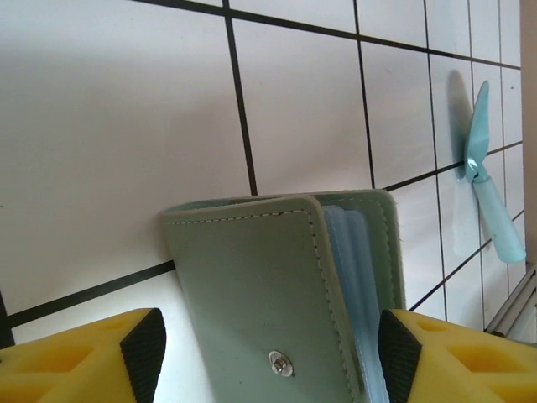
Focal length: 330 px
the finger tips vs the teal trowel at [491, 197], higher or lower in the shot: Lower
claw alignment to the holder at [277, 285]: Right by 0.1 cm, then up by 1.0 cm
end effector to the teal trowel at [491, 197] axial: 23.3 cm
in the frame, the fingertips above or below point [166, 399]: Above
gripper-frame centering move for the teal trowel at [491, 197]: Right by 22.4 cm, then down by 7.1 cm
